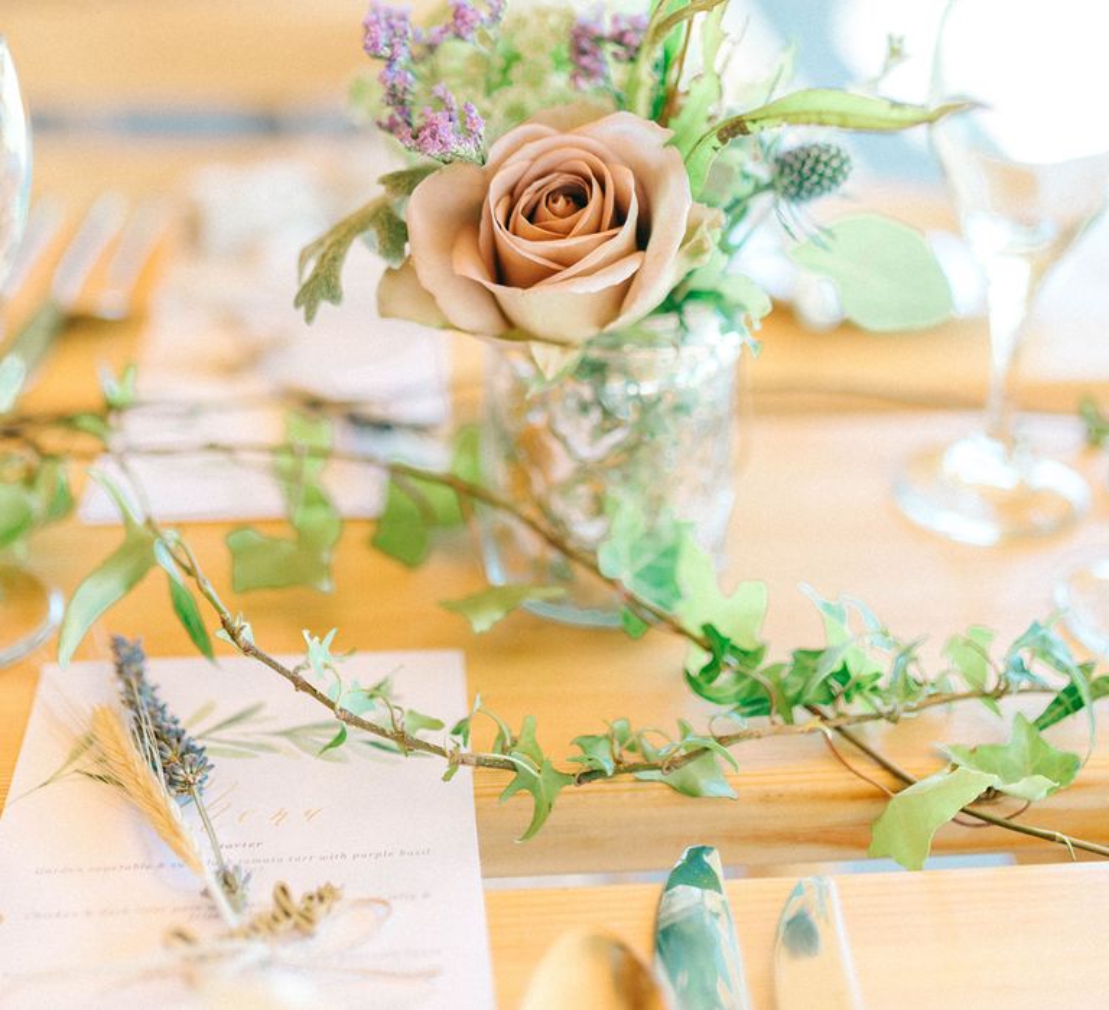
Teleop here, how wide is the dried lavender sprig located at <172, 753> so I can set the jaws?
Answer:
Somewhere near 0.5 in.
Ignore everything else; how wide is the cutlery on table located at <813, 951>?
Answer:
Somewhere near 0.7 in.
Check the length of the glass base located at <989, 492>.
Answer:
I make the glass base located at <989, 492> about 2.6 in.
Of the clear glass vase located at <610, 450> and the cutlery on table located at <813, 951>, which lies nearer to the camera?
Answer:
It looks like the cutlery on table is nearer.
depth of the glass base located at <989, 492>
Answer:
Approximately 24.6 in.
